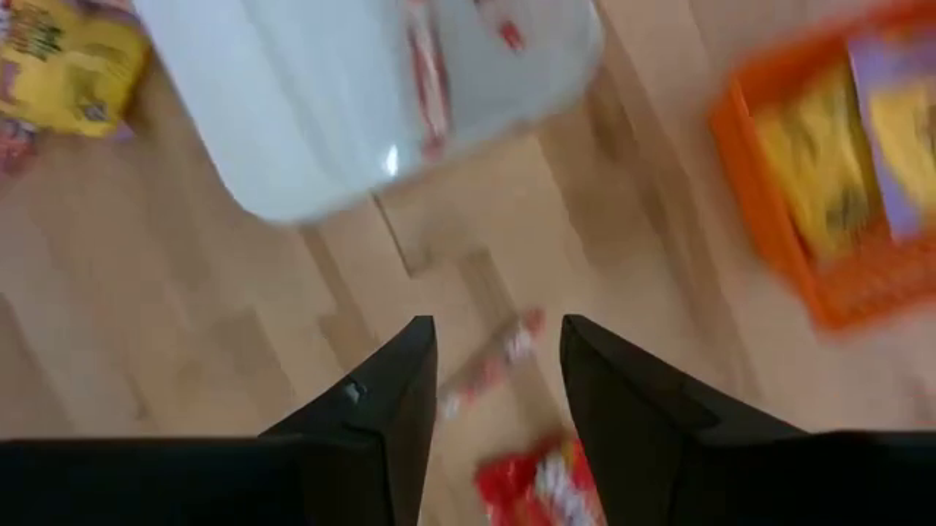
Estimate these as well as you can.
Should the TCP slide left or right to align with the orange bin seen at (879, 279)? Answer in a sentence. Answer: Compared with the jaws, the orange bin seen at (879, 279) is off to the right.
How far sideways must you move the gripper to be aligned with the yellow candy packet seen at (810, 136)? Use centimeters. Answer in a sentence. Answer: Measured sideways from the fingers, the position of the yellow candy packet seen at (810, 136) is 14 cm to the right.
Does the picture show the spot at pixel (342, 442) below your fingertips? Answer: Yes.
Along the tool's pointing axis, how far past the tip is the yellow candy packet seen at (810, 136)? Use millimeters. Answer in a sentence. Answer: For the fingertips to be even with the yellow candy packet seen at (810, 136), the arm must advance 118 mm.
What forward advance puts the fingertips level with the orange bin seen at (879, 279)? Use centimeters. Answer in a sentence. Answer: Only counting the approach direction, the orange bin seen at (879, 279) is forward of the fingertip plane by 8 cm.
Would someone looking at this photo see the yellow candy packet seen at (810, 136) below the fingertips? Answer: No.
